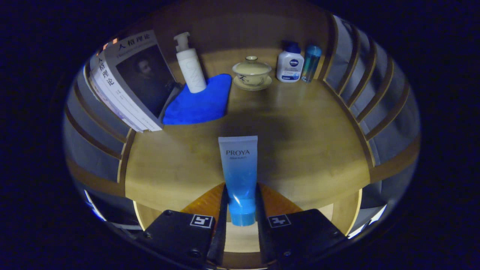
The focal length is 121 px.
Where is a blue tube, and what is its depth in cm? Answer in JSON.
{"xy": [239, 168], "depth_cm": 11.6}
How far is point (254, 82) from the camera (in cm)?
22.1
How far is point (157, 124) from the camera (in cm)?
19.5
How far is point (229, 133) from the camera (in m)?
0.20
